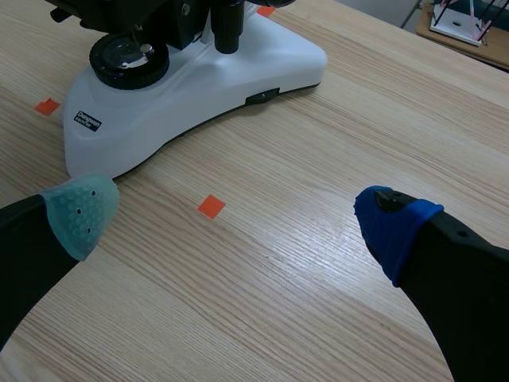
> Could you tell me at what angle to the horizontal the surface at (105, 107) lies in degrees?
23
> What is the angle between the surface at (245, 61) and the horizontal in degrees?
15
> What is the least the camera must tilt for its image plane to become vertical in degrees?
63
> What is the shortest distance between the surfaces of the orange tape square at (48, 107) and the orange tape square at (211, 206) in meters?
0.196
